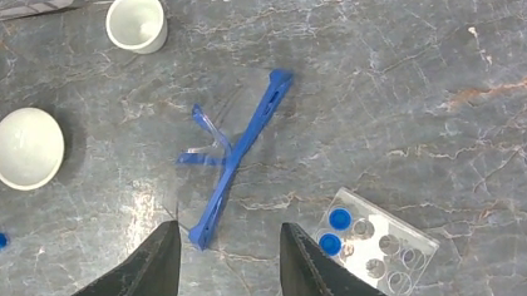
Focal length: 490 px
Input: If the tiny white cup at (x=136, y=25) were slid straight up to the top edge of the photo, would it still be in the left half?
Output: Yes.
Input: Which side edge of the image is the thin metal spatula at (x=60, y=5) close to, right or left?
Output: Left.
